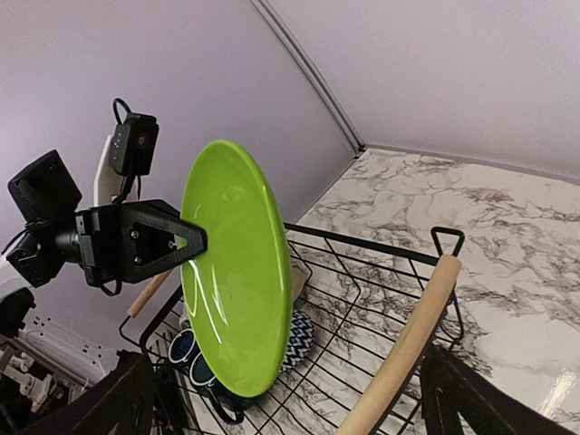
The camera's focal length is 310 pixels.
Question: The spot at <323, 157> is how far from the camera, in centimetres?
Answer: 83.4 cm

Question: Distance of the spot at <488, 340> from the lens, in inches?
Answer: 11.9 in

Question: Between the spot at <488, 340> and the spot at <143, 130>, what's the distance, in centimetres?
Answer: 43.4 cm

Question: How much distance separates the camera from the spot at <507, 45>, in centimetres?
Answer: 30.9 cm

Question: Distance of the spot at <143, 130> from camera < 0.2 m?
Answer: No

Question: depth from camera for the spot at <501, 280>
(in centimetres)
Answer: 34.0 cm

